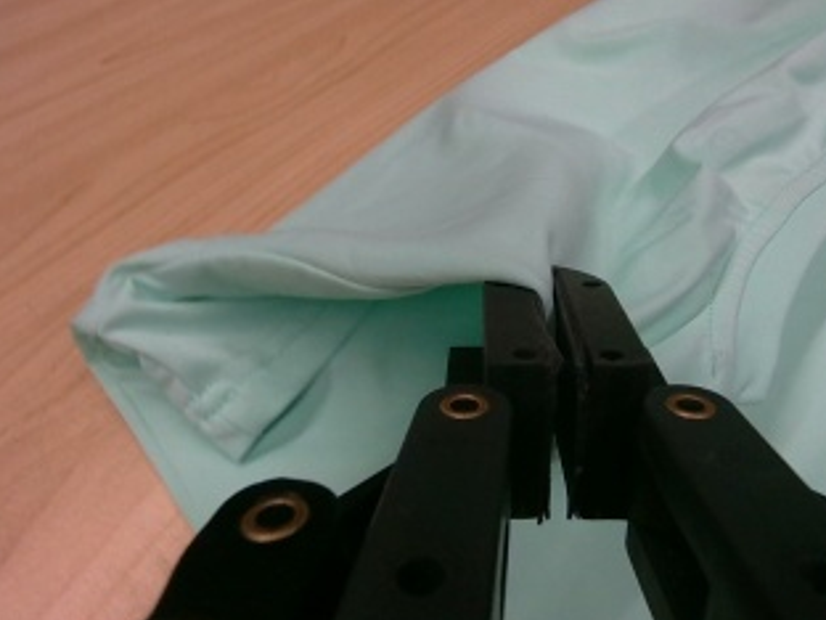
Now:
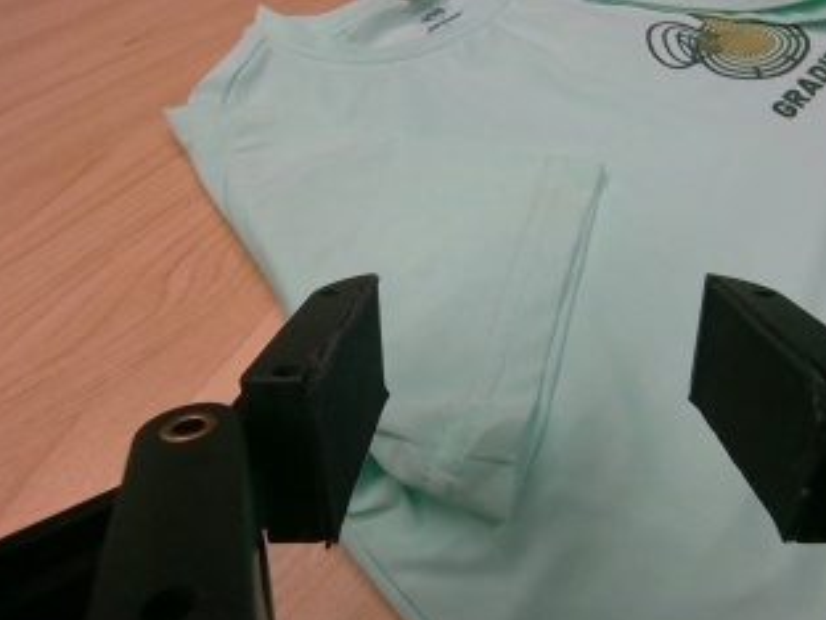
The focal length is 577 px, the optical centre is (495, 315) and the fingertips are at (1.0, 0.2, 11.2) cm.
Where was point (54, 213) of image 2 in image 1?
[35, 247]
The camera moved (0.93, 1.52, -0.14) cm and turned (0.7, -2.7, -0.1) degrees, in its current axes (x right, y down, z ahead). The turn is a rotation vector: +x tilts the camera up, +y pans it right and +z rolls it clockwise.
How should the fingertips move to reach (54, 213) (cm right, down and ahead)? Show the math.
In image 1: (35, 247)
Lens distortion: small
With the camera's turn undone = (35, 247) rotated by (-0.7, 2.7, 0.1) degrees = (79, 256)
Disparity in y = 256 − 213 = 43 px
Pixels from centre = 256 − 315 = -59 px
Depth = (focal length × move down − pixels from centre × move ahead) ÷ disparity = (577 × 1.52 − (-59) × (-0.14)) ÷ 43 = (877.04 − 8.26) ÷ 43 = 868.78 ÷ 43 = 20.2 cm
Right of the camera ≈ -15.6 cm
Down from the camera ≈ -3.6 cm
From the fingertips = (right, down, depth) − fingertips = (-15.6, -3.6, 20.2) − (1.0, 0.2, 11.2) = (-16.6, -3.8, 9.0) cm
If I closed now, would that point be between the fingertips? no
